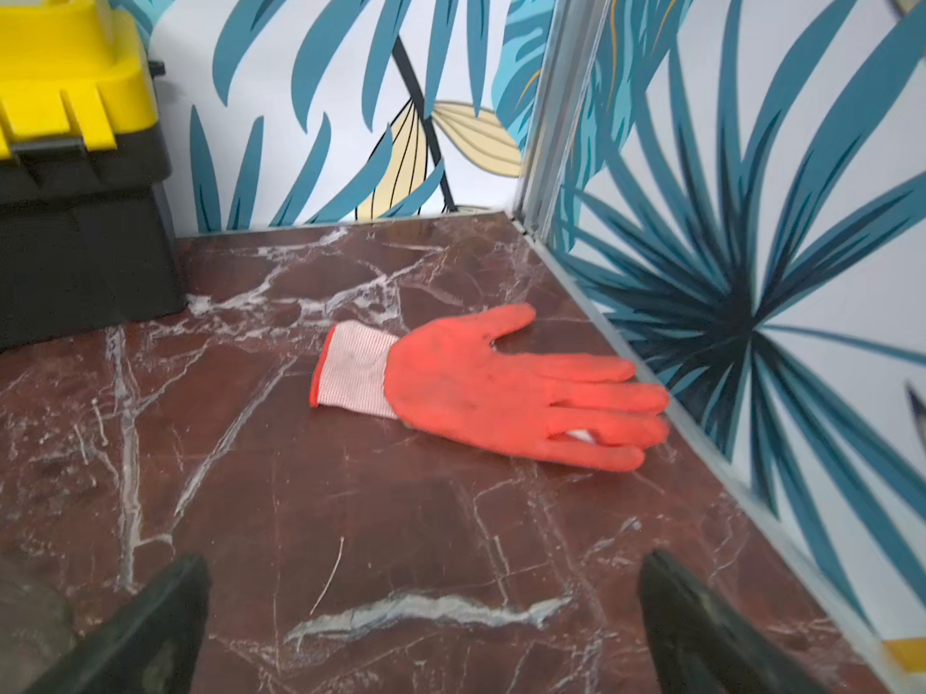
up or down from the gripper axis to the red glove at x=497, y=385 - down
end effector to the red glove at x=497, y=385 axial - 7.2 in
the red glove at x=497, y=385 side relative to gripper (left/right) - right
